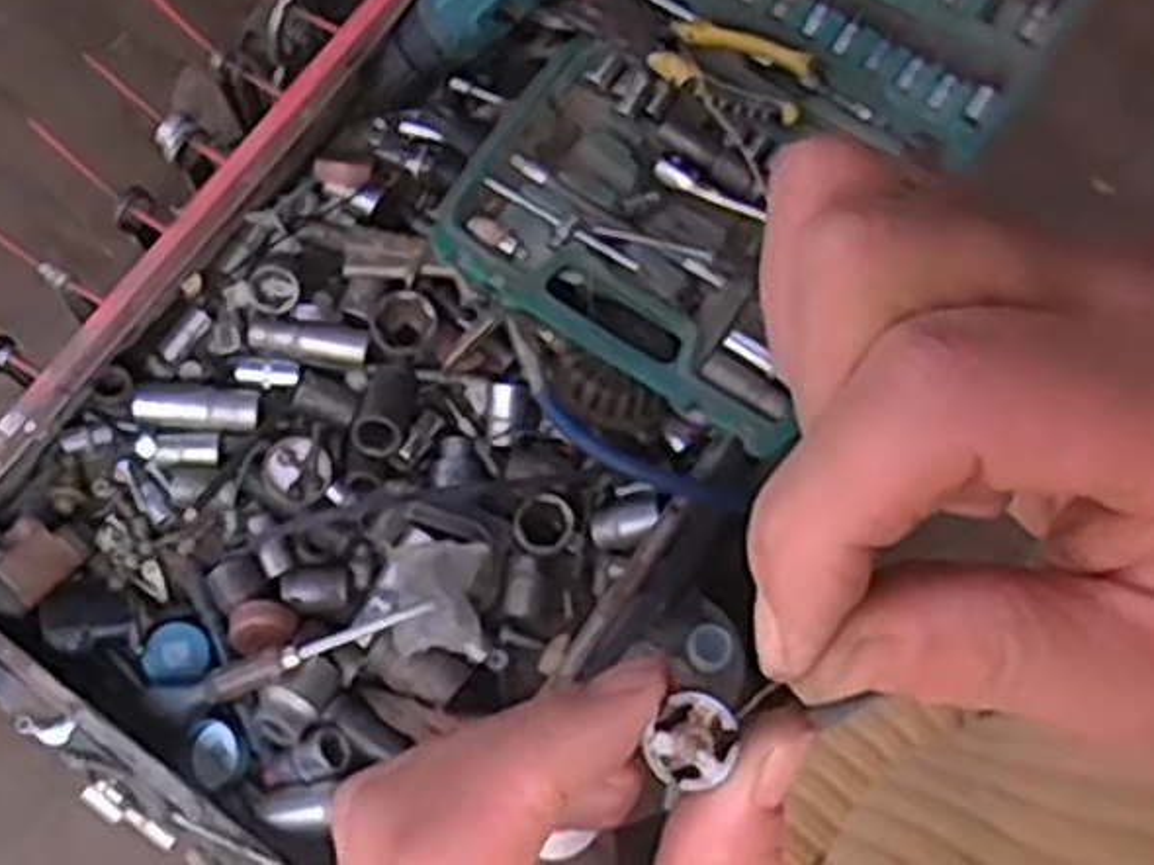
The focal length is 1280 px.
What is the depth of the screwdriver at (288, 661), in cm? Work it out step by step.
Edge pixels: (142, 701), (435, 609)
Physical size across the line of sight ~ 17.1 cm
Size in the image = sqrt((435 - 142)**2 + (701 - 609)**2) = 307 px
Distance from the camera = focal length * physical size / size in the image = 1280 * 17.1 / 307 = 71.3 cm
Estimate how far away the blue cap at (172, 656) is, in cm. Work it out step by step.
Edge pixels: (140, 654), (213, 654)
Physical size across the line of sight ~ 4.3 cm
Size in the image = 213 - 140 = 73 px
Distance from the camera = focal length * physical size / size in the image = 1280 * 4.3 / 73 = 75.4 cm
